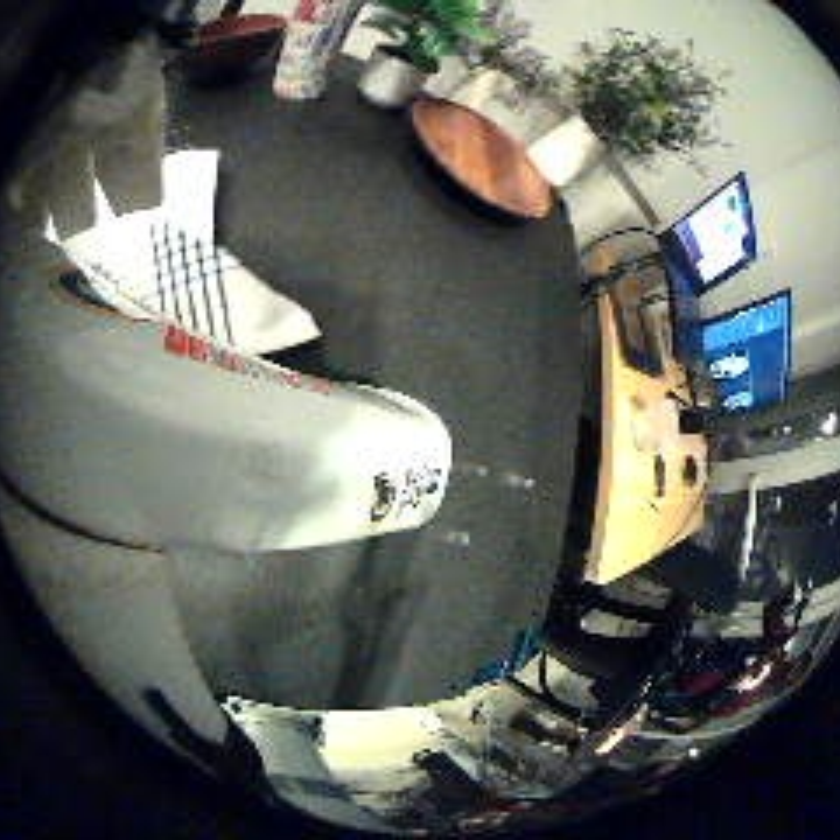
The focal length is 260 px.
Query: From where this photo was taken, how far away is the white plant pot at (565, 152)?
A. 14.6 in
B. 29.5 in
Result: A
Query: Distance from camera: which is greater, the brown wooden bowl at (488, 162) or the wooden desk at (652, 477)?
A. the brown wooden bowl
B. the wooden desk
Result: B
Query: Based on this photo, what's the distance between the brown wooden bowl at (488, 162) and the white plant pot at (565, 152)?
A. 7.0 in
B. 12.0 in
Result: A
